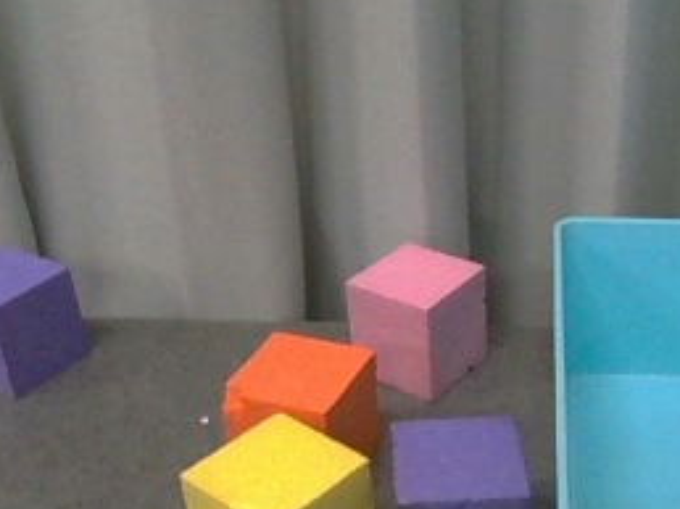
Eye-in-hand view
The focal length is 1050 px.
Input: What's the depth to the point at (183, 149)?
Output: The point at (183, 149) sits about 65.9 cm away.
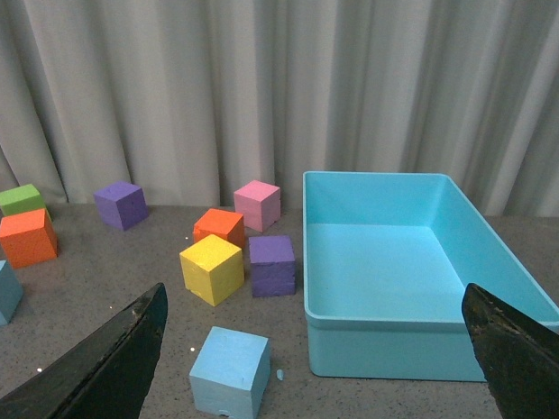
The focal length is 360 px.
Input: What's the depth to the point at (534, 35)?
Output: The point at (534, 35) sits about 58.2 cm away.
